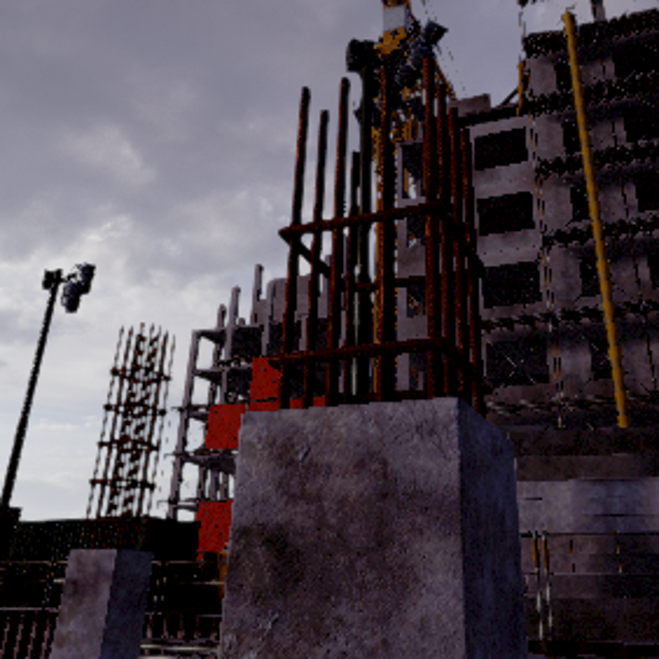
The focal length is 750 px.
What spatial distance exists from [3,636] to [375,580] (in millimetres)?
25607

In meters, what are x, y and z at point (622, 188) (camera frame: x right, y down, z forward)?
(13.99, -6.72, 34.35)

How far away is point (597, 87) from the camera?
121 feet

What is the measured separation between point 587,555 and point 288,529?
12.9m

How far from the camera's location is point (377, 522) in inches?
72.8

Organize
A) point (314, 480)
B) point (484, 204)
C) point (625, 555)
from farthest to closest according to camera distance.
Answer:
1. point (484, 204)
2. point (625, 555)
3. point (314, 480)

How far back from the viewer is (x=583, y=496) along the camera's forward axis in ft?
45.0

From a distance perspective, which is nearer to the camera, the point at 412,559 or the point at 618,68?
the point at 412,559

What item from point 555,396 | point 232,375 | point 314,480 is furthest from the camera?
point 232,375

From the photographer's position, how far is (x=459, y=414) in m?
1.84

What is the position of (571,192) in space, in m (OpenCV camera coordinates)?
(13.13, -7.40, 39.23)

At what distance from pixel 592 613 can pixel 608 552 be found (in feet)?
7.35

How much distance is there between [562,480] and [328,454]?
13.4m

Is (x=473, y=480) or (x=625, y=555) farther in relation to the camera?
(x=625, y=555)

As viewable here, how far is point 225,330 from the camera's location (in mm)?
74463

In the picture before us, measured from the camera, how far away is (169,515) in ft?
230

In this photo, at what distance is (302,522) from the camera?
1929 mm

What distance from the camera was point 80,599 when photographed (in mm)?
8185

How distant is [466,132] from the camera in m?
2.66

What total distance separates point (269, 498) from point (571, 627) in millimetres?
10883

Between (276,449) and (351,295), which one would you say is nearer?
(276,449)

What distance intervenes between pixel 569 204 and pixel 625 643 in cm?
3029

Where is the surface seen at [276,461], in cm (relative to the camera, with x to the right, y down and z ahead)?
(-13, 32, 201)
